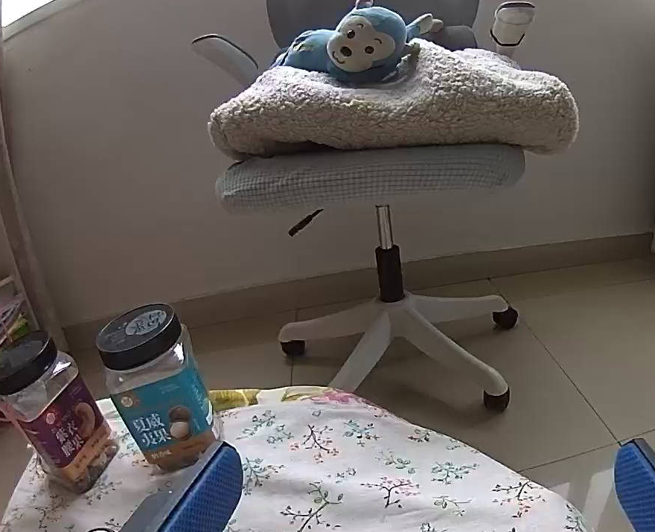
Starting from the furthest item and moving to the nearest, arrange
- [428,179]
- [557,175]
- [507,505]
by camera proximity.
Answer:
1. [557,175]
2. [428,179]
3. [507,505]

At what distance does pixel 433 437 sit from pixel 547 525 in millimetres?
197

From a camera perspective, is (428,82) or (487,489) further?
(428,82)

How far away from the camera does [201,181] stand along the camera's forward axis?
127.9 centimetres

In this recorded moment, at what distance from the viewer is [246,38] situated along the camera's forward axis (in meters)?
1.143

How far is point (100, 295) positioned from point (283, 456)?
1.165m

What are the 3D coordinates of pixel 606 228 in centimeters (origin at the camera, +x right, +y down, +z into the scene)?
(92.1, -15.0, 133.2)

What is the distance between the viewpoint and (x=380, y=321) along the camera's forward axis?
0.946 m

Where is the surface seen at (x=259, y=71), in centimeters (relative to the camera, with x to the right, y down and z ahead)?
(-17.9, -46.0, 101.8)

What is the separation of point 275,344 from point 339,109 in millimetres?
755

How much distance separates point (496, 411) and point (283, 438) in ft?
1.687

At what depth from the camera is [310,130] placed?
643mm

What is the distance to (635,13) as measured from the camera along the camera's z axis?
1071mm

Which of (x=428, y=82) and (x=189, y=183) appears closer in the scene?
(x=428, y=82)

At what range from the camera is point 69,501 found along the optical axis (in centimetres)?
42.7

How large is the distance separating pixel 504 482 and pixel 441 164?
0.422m

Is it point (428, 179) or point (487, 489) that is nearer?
point (487, 489)

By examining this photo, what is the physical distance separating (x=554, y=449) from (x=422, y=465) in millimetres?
401

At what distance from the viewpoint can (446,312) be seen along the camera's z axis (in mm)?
1017

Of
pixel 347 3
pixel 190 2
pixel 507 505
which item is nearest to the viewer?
pixel 507 505

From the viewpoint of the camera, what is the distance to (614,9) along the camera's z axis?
1.075 m

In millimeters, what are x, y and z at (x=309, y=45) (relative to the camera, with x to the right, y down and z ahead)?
(-48, -380, 733)

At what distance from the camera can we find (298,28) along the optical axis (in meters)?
0.988
